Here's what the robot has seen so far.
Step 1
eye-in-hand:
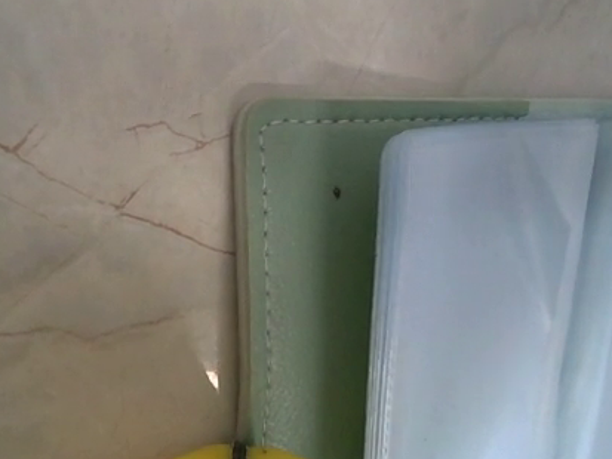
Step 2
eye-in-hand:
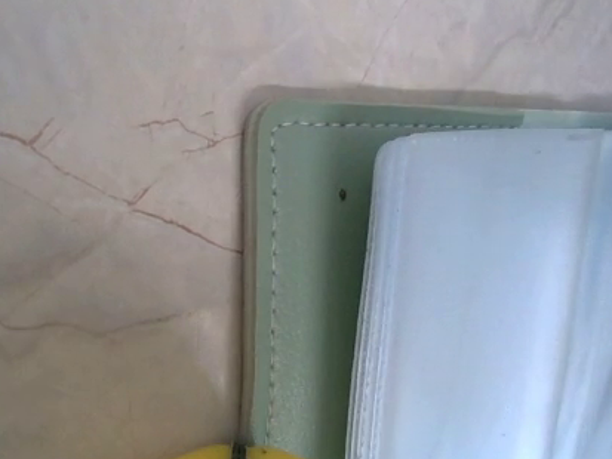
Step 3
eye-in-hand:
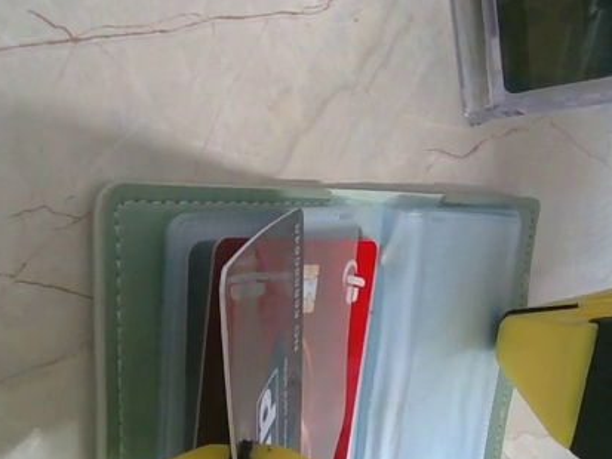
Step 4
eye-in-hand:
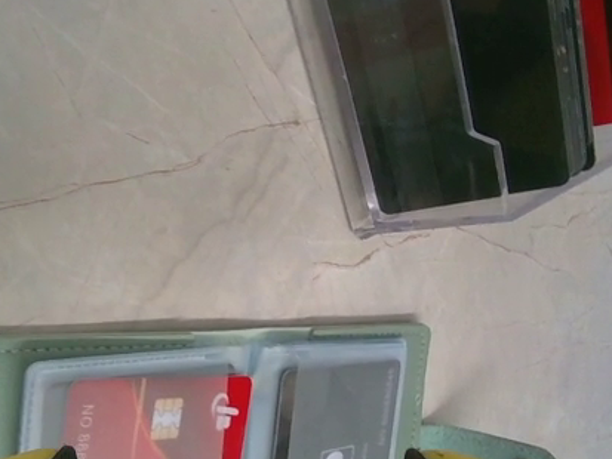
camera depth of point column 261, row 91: 16.9 cm
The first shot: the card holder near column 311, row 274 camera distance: 9.3 cm
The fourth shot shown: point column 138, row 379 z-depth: 13.9 cm
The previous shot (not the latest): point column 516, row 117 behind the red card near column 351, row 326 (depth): 5.5 cm
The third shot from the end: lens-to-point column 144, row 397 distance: 7.9 cm
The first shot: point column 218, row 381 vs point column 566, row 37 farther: point column 566, row 37
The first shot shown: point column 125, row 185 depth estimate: 7.3 cm
